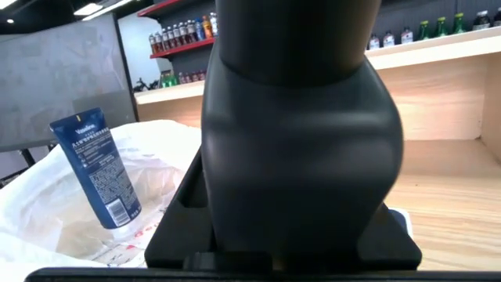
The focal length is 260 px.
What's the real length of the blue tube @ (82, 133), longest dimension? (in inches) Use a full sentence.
The longest visible dimension of the blue tube @ (82, 133) is 6.5 in.
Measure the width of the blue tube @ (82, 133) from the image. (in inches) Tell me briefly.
The true width of the blue tube @ (82, 133) is 2.5 in.
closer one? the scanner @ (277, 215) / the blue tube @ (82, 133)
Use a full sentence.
Between the blue tube @ (82, 133) and the scanner @ (277, 215), the nearer to the camera turns out to be the scanner.
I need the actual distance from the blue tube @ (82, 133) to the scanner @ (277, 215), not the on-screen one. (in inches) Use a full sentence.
Measured point to point, the blue tube @ (82, 133) and the scanner @ (277, 215) are 14.2 in apart.
